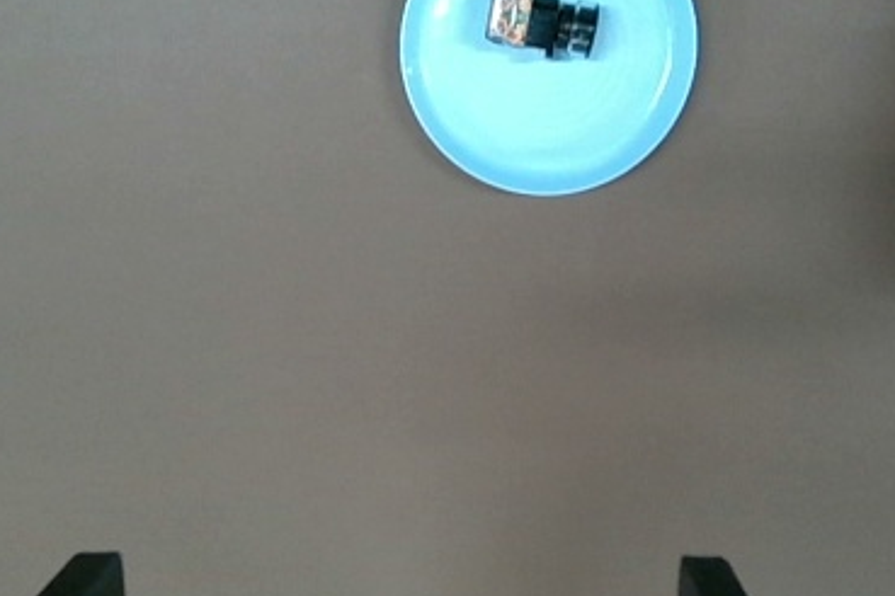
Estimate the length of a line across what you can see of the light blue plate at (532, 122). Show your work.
True span ≈ 18.6 cm
Edge pixels: (401, 44), (697, 44)
Apparent span = 697 - 401 = 296 px
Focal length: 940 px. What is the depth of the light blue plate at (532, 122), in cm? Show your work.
Distance = focal length * true span / apparent span = 940 * 18.6 / 296 = 59.1 cm
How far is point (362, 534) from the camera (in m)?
0.69
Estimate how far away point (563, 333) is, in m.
0.65
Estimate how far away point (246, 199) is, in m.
0.64
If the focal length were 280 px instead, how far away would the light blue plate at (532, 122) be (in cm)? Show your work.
Distance = focal length * true span / apparent span = 280 * 18.6 / 296 = 17.6 cm
